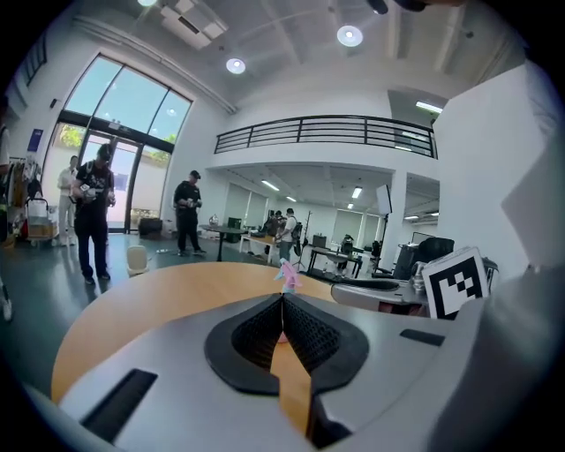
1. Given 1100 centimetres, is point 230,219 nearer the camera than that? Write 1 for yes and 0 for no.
1
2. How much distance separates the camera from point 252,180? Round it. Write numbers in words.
Five hundred one centimetres.
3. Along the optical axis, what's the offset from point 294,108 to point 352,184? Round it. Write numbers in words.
Sixty-eight centimetres.
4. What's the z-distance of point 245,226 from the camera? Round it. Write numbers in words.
Five hundred fifty-seven centimetres.
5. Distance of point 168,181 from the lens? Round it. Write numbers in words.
Two hundred sixty-eight centimetres.
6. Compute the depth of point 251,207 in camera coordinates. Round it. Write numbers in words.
Five hundred fifty-two centimetres.
